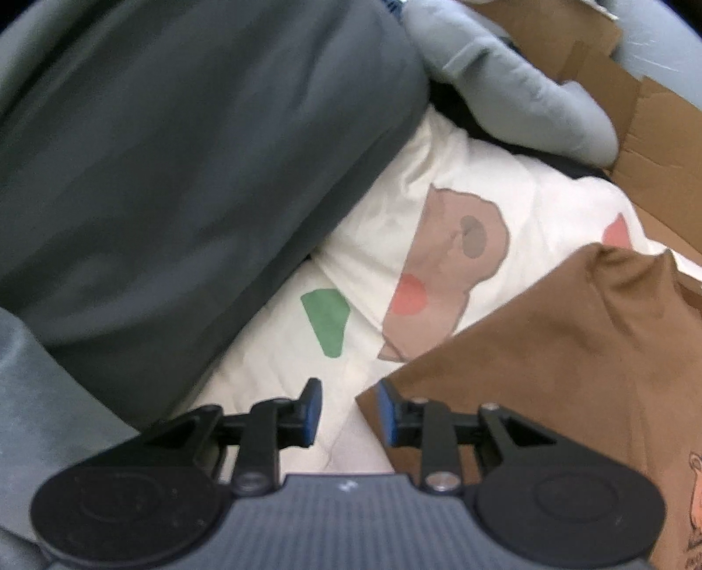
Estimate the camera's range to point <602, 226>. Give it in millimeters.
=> 217 mm
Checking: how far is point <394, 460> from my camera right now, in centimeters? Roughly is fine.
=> 17 cm
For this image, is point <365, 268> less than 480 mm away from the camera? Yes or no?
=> yes
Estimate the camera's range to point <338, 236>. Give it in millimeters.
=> 249 mm
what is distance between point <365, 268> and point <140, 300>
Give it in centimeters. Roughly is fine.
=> 16 cm
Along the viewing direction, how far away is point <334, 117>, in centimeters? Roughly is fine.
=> 19 cm
